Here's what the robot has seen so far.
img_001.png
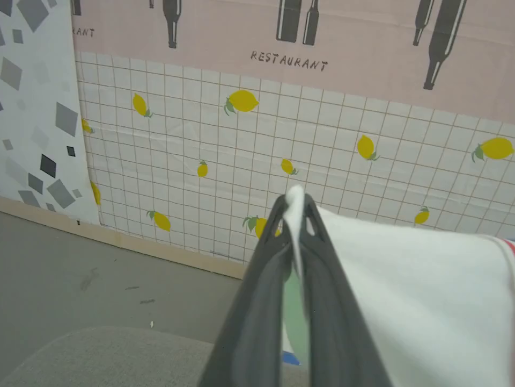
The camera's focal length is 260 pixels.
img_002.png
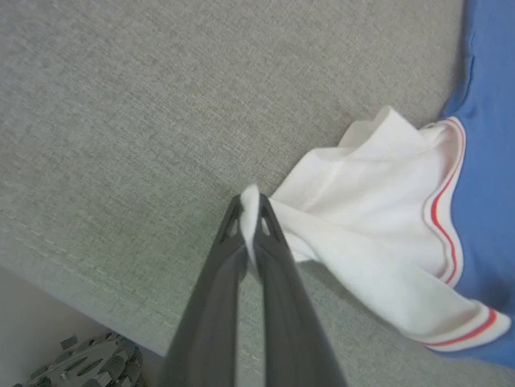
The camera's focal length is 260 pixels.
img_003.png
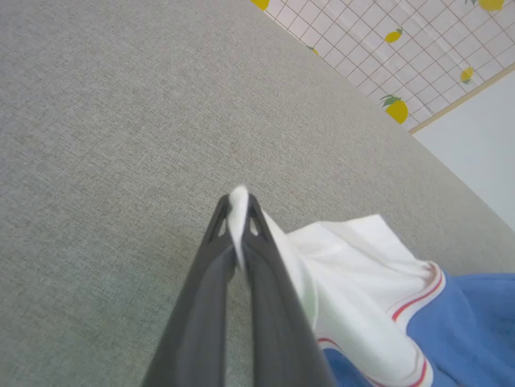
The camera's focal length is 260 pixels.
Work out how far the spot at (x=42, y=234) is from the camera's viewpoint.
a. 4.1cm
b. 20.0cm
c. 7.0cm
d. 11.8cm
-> d
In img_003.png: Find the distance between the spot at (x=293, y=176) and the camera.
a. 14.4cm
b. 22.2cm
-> b
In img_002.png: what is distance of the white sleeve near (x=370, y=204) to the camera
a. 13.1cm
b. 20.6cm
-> a
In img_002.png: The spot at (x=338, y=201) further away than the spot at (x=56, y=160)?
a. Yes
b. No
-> a
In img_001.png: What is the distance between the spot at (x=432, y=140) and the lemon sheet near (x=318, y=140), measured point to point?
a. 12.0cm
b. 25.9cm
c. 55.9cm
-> b
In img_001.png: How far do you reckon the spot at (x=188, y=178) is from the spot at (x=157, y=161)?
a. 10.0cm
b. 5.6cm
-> a
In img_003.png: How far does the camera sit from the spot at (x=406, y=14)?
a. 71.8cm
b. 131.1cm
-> a
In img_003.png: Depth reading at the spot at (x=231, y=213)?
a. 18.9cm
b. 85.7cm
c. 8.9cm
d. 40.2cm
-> c
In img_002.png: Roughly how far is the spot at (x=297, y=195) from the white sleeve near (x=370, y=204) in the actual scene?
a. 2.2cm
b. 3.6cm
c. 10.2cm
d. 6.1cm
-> b
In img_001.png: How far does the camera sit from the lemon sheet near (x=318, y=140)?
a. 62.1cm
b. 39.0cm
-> a
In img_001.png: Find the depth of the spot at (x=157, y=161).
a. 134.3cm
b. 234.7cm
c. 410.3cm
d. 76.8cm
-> d
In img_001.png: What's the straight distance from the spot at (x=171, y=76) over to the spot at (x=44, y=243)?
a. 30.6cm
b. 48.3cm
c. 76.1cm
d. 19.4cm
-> c
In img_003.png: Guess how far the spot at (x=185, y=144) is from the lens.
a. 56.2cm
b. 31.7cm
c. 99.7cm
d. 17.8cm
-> d
